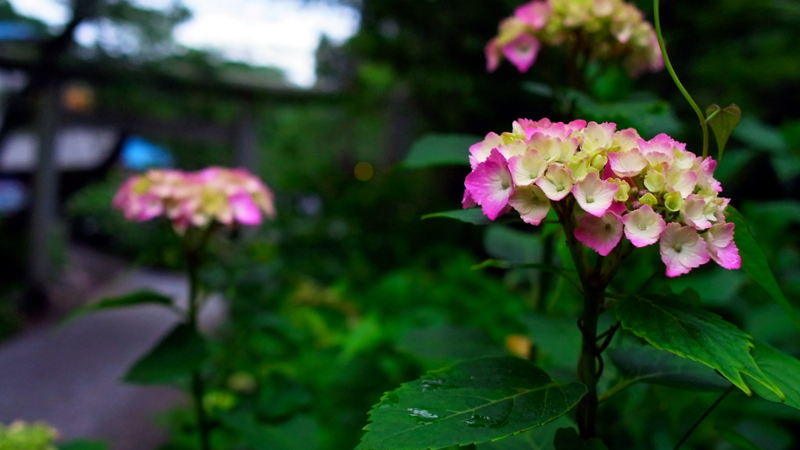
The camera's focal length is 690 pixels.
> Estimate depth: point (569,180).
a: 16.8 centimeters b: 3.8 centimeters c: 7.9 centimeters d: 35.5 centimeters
d
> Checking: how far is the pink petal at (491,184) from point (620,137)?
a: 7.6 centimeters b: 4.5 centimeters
a
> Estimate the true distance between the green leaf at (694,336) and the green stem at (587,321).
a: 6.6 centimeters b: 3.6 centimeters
a
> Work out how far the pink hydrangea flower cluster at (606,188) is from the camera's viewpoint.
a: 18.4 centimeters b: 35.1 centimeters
b
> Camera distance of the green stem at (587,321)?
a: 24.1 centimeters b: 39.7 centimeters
b
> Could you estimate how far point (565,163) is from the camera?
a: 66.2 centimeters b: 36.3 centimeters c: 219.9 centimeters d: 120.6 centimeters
b
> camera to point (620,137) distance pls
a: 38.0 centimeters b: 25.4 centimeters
a
